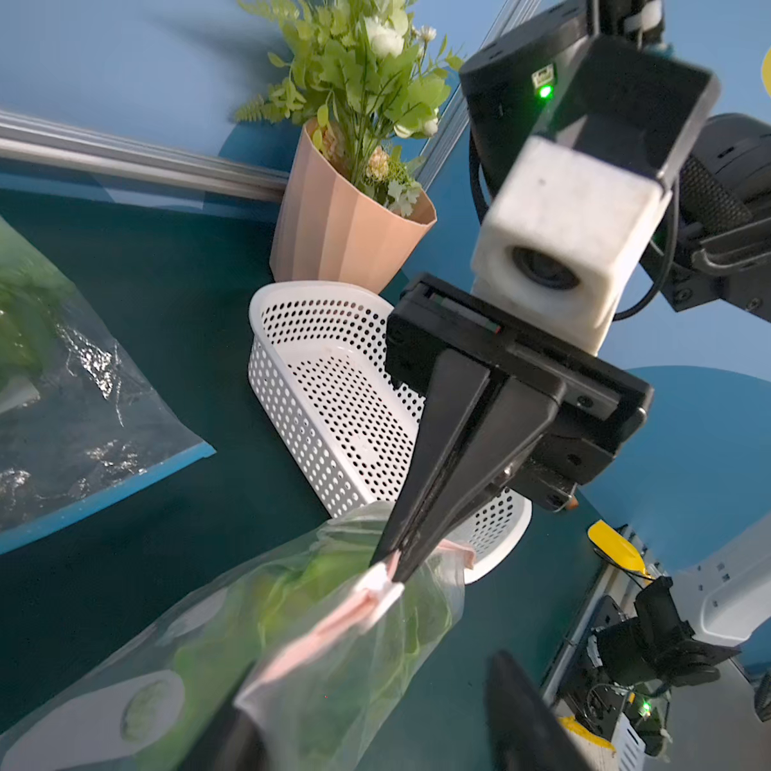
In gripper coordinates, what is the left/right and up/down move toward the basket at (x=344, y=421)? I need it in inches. The gripper should go 1.7 in left and 5.7 in down.
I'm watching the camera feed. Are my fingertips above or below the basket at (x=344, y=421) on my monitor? The fingertips appear below the basket at (x=344, y=421) in the photo.
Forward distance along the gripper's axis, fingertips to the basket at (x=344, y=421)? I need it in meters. 0.391 m or so.
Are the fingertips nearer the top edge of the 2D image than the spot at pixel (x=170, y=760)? Yes.
